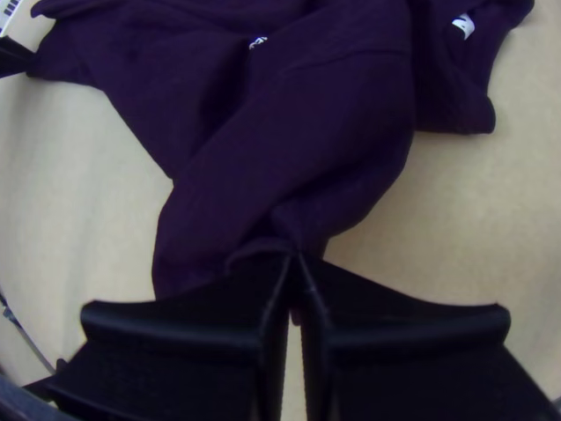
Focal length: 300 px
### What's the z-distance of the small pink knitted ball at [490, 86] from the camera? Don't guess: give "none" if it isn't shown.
none

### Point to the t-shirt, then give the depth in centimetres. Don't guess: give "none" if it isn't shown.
[314, 138], 12.2 centimetres

